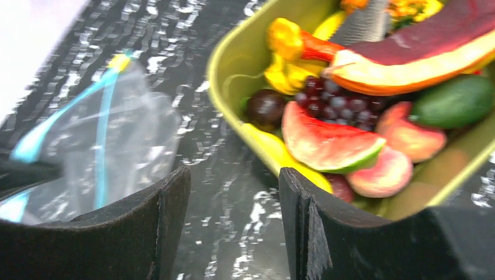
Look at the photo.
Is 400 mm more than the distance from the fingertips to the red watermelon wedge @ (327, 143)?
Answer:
yep
